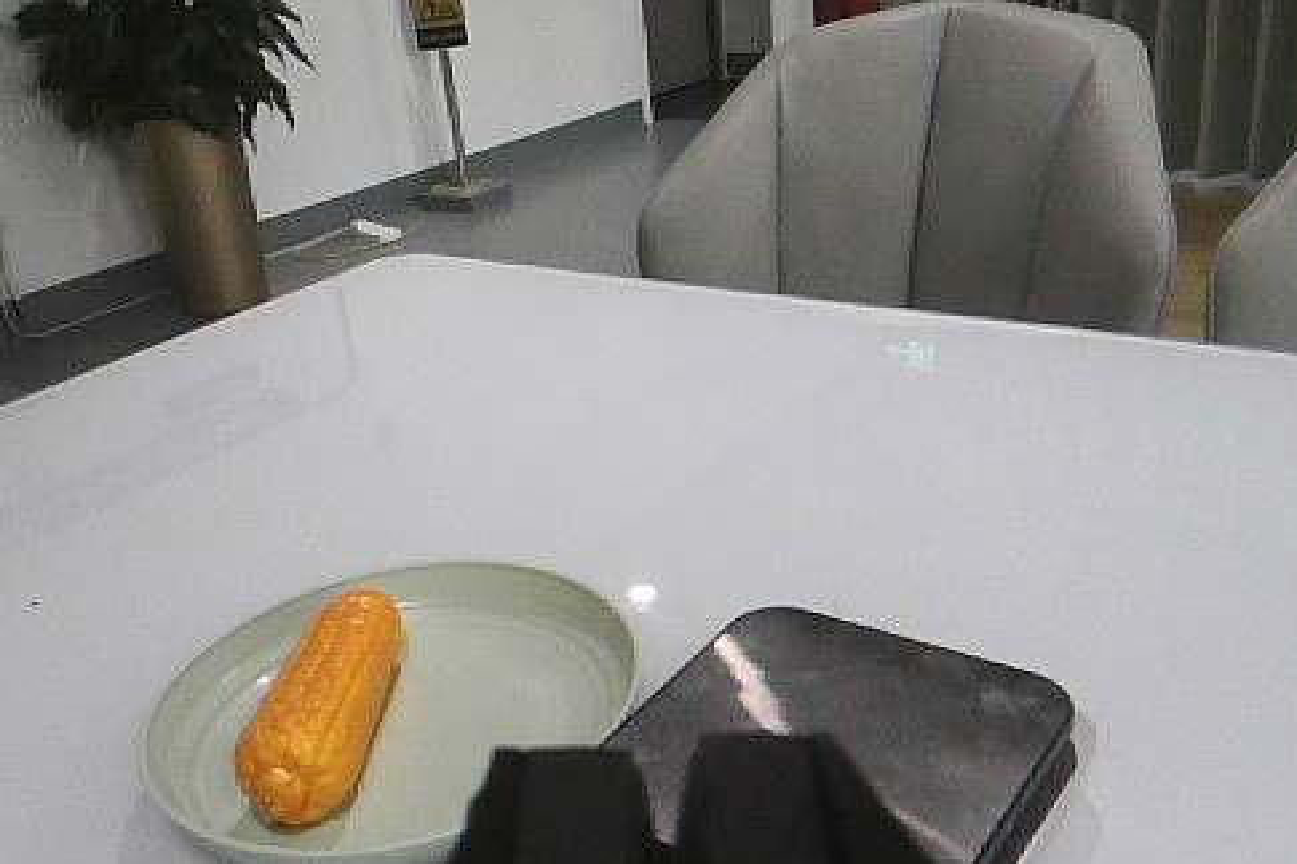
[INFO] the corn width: 1.8 inches
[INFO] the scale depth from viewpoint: 18.2 inches
